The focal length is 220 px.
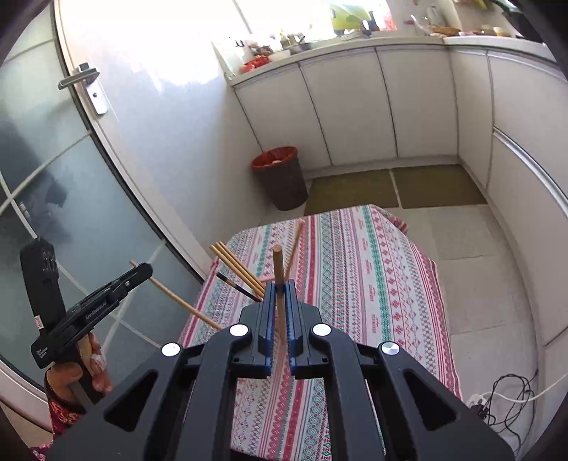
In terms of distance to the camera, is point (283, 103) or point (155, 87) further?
point (283, 103)

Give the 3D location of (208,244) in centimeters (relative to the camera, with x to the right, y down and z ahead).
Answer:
(-29.3, 4.0, 86.5)

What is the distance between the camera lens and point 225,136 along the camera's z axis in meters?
0.990

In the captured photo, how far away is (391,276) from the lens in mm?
438

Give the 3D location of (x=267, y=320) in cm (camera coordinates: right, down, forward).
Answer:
(-0.5, 3.6, 8.7)

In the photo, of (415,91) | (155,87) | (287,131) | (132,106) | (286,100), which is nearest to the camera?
(132,106)

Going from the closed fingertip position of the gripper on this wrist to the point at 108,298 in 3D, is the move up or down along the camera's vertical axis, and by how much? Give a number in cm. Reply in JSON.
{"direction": "down", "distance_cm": 2.0}

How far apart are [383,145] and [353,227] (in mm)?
784

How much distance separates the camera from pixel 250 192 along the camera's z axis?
1176 millimetres

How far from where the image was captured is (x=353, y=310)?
419 millimetres

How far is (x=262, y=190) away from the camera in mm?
1292

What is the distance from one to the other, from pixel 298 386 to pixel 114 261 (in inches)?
19.09

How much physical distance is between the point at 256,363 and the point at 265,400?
388 mm

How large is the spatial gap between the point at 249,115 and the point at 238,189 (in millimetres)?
485

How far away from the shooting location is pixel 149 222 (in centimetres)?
51.3

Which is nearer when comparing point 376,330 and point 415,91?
point 376,330

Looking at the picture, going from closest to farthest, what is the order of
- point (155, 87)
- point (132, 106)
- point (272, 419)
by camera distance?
point (272, 419), point (132, 106), point (155, 87)

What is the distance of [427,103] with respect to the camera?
2.587 feet

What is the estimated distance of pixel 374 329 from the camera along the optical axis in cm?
36.9

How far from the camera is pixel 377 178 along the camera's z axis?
1.154 m

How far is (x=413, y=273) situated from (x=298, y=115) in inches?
40.19

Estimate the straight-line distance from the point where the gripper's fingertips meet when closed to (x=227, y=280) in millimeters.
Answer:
266

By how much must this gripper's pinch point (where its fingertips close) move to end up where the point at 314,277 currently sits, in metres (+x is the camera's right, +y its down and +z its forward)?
(0.081, 0.068, 0.391)

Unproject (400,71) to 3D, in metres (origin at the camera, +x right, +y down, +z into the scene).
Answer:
(0.593, -0.807, 0.729)

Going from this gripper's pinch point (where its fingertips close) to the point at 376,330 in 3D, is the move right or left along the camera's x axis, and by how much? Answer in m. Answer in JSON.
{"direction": "right", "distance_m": 0.185}

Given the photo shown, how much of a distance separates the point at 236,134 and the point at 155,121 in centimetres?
52.1

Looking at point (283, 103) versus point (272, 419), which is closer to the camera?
point (272, 419)
